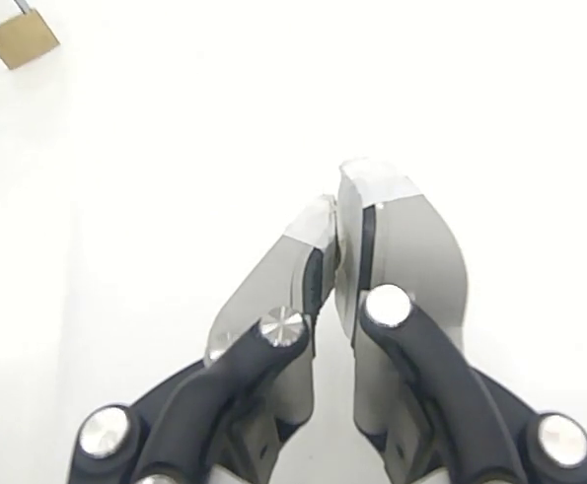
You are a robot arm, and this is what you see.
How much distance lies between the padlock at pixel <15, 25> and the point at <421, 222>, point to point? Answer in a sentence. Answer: The vector from the padlock at pixel <15, 25> to the point at <421, 222> has a length of 397 mm.
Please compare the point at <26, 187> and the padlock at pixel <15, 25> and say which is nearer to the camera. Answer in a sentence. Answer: In this photo, of the point at <26, 187> and the padlock at pixel <15, 25>, the one closer to the camera is the point at <26, 187>.
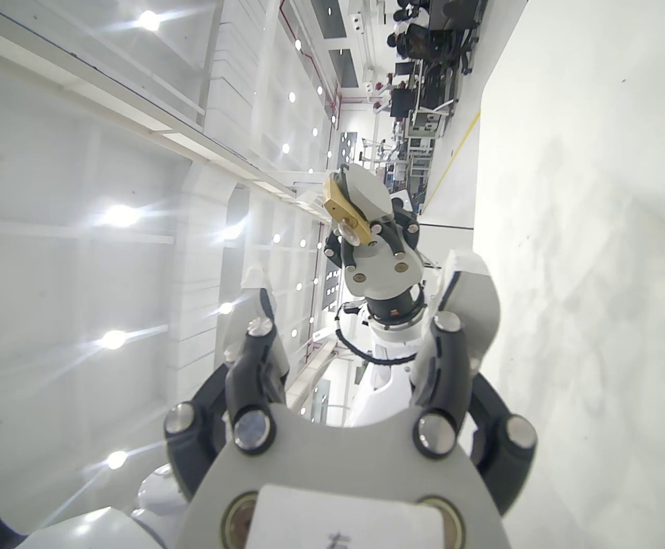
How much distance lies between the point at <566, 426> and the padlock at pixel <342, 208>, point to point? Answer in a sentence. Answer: The vector from the point at <566, 426> to the padlock at pixel <342, 208> has a length of 293 mm.
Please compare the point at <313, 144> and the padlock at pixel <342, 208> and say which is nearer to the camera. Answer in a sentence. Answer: In this photo, of the point at <313, 144> and the padlock at pixel <342, 208>, the one closer to the camera is the padlock at pixel <342, 208>.
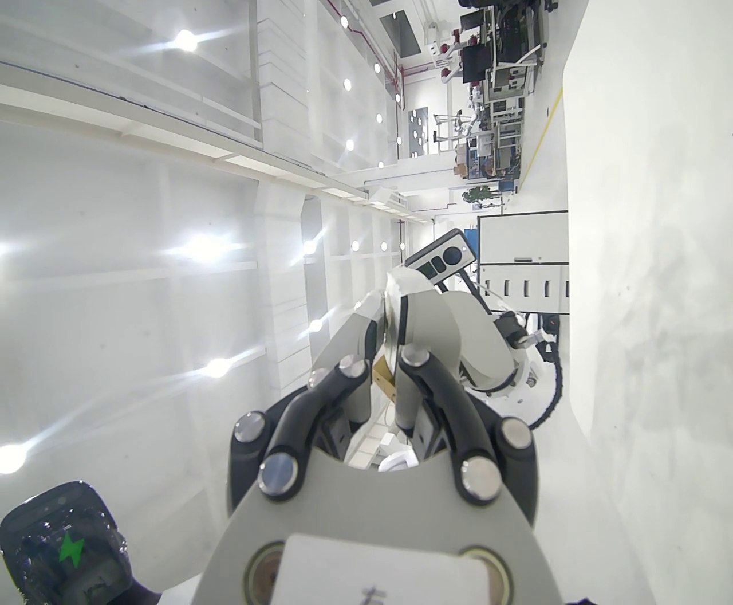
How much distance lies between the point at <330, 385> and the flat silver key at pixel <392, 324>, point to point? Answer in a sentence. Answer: The vector from the point at <330, 385> to the flat silver key at pixel <392, 324> has a length of 41 mm.
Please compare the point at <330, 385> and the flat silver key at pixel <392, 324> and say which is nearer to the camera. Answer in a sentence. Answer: In this photo, of the point at <330, 385> and the flat silver key at pixel <392, 324>, the one closer to the camera is the point at <330, 385>.
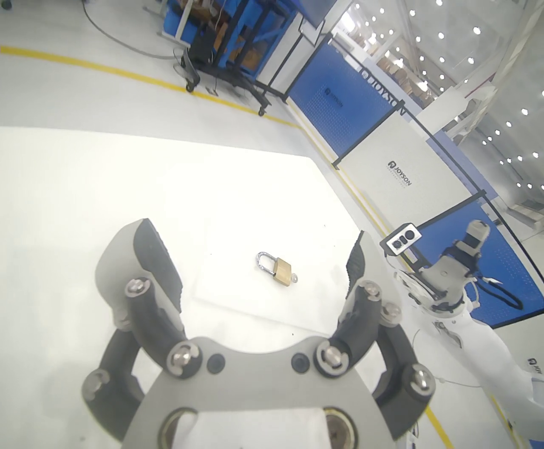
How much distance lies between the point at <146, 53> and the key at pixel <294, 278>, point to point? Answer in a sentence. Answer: The vector from the point at <146, 53> to the key at pixel <294, 278> has a length of 2482 mm.
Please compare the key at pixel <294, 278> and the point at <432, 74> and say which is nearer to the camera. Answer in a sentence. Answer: In this photo, of the key at pixel <294, 278> and the point at <432, 74>, the one closer to the camera is the key at pixel <294, 278>.
